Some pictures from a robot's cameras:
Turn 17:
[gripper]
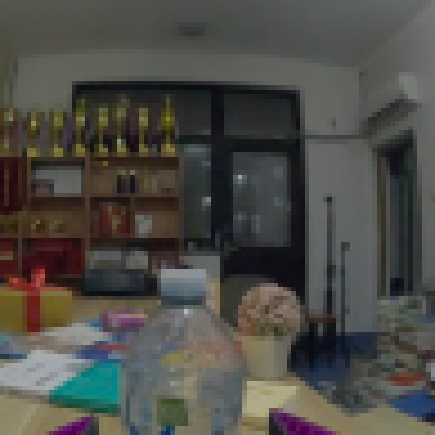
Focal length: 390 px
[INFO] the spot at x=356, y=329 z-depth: 4.1 metres.
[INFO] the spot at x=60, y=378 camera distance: 0.6 metres.
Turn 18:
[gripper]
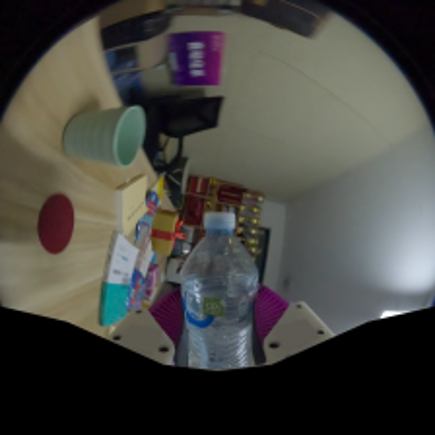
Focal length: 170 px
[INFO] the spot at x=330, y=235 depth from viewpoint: 2.3 metres.
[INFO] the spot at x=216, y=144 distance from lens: 2.3 metres.
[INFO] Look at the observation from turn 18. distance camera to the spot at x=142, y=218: 0.6 metres.
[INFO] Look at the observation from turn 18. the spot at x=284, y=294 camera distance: 3.2 metres.
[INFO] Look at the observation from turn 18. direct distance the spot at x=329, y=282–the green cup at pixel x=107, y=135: 2.9 metres.
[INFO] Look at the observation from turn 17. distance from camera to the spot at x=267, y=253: 4.0 metres.
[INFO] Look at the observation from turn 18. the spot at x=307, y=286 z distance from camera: 2.6 metres.
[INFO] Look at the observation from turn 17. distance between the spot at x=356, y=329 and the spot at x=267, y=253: 1.4 metres.
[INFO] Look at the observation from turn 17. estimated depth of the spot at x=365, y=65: 4.0 metres.
